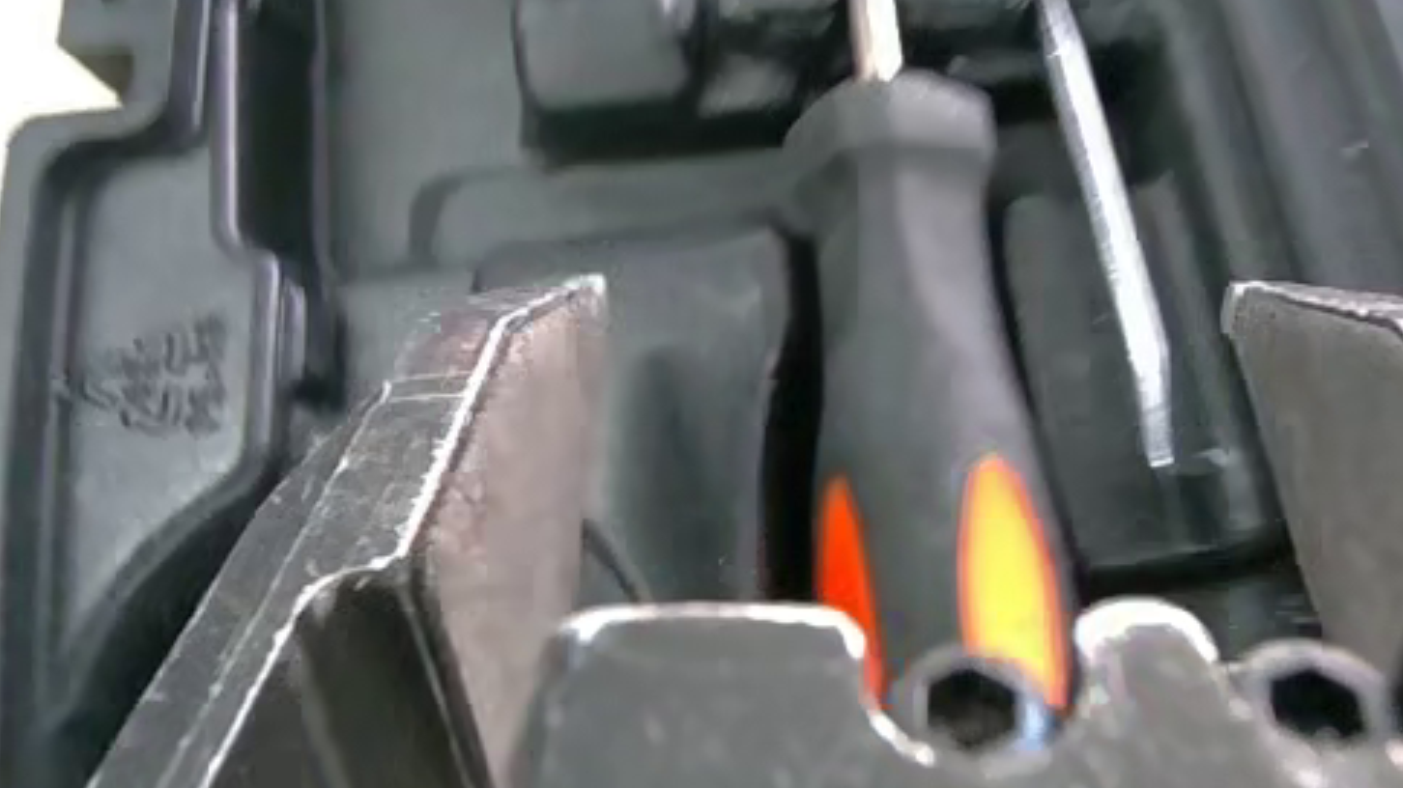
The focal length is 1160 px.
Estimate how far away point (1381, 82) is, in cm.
12.9
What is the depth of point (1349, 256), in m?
0.121
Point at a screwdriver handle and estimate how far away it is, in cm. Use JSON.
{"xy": [937, 548], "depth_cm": 10.7}
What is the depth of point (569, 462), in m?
0.092
